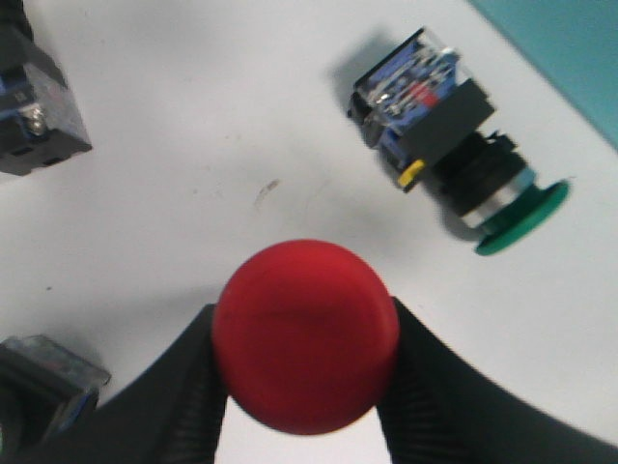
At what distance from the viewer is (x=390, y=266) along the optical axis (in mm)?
184

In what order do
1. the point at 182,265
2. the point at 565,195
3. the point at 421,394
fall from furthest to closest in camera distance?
the point at 182,265
the point at 565,195
the point at 421,394

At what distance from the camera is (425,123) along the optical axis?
161mm

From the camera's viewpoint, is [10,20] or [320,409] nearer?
[320,409]

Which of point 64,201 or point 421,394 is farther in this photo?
point 64,201

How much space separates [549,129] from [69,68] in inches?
7.62

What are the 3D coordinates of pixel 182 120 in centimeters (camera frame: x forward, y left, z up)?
(18.9, 5.0, 3.6)

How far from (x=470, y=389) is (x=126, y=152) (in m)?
0.156

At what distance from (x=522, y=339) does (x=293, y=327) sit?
125 millimetres

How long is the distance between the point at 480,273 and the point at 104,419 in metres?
0.149

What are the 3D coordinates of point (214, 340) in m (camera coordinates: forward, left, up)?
(0.097, 0.019, -0.026)

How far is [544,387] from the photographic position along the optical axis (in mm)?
180

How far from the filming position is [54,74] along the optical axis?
175 millimetres

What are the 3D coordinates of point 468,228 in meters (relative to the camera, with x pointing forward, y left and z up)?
(0.186, -0.063, -0.007)

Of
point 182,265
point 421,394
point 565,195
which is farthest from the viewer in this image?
point 182,265

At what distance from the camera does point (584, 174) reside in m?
0.190

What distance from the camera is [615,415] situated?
0.179 m

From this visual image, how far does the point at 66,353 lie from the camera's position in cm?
17.3

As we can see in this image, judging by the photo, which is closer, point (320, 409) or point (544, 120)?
point (320, 409)

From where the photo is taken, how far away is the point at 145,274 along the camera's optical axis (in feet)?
0.594

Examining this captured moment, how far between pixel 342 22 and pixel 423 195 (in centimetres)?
7.8

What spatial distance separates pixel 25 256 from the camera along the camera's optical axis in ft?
0.592

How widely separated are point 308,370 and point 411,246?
0.104 metres
